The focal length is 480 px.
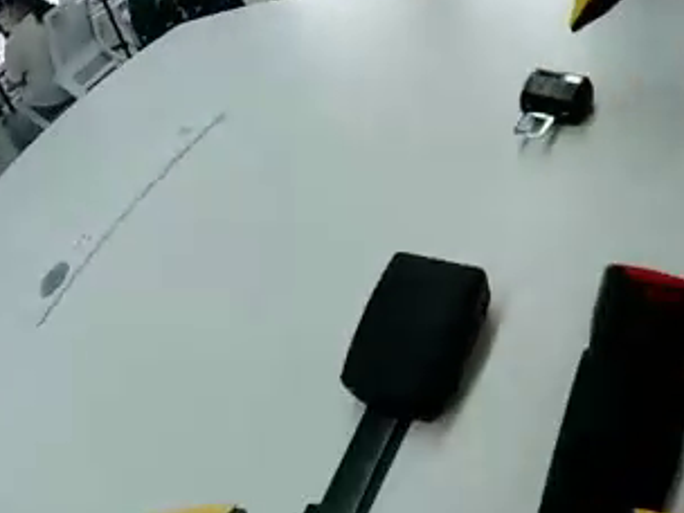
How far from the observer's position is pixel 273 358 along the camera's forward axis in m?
0.26

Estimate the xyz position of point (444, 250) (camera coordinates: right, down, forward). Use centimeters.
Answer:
(5.9, -0.3, 27.1)

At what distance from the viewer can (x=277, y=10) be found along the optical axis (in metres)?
0.79

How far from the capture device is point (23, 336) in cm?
36.2

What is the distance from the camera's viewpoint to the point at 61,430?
10.76 inches

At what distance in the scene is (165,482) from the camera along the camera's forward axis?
0.23 m

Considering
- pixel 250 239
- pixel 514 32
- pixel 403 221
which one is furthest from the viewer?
pixel 514 32

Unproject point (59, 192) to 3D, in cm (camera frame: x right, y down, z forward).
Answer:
(-37.3, -8.7, 54.3)

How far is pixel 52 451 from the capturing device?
0.26 metres

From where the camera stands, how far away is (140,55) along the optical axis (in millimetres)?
915

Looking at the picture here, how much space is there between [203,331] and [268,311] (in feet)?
0.15

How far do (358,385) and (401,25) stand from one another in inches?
19.37

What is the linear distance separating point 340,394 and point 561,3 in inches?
21.95

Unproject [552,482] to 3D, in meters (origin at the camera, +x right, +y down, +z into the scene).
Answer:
(0.075, 0.084, 0.150)

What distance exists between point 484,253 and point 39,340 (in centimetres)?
36.2

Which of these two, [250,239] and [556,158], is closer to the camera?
[556,158]

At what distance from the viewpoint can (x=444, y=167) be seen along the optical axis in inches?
12.80

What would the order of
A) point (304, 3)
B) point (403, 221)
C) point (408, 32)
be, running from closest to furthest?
point (403, 221)
point (408, 32)
point (304, 3)

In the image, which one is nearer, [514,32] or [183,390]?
[183,390]

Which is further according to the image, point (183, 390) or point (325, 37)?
point (325, 37)

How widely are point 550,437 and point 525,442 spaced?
0.01 metres

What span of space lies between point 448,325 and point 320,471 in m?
0.09

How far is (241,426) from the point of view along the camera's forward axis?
0.23m
